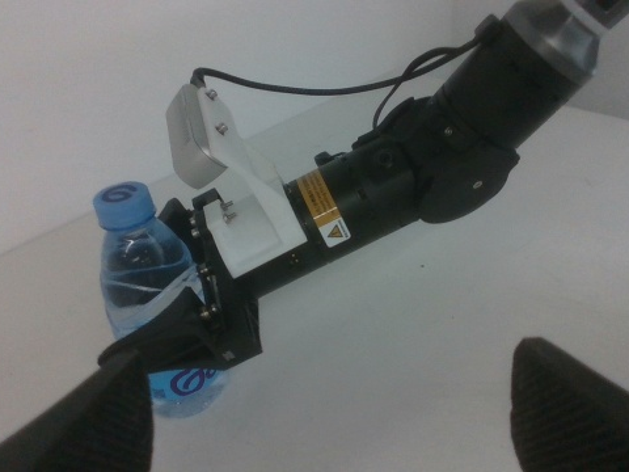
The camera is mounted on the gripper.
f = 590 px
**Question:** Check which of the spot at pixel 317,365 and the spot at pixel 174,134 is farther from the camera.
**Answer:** the spot at pixel 317,365

